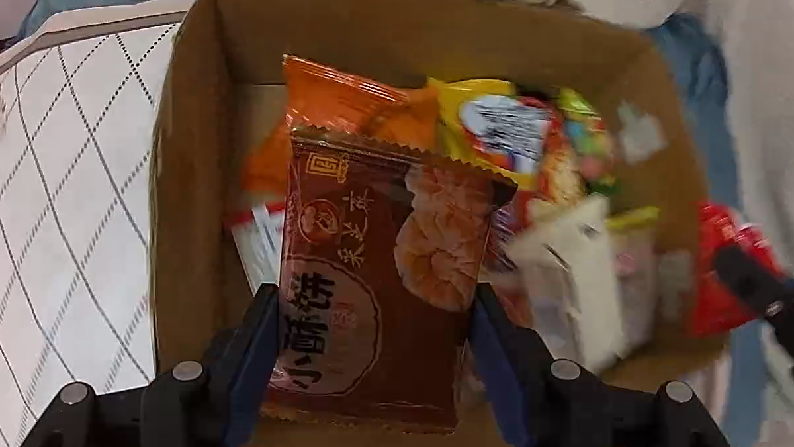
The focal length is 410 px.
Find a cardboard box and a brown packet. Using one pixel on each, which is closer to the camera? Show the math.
Cardboard box: at (397, 34), depth: about 26.7 cm
Brown packet: at (386, 226), depth: about 10.4 cm
Compare the depths: 10.4 < 26.7
Closer to the camera: brown packet
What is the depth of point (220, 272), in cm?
23.2
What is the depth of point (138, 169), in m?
0.263
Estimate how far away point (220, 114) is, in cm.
25.8
